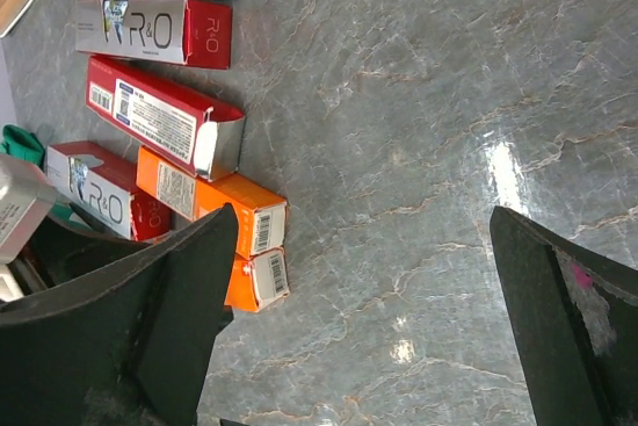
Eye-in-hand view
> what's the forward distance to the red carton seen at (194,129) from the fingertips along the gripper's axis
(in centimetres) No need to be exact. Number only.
15
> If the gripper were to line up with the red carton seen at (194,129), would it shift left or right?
left
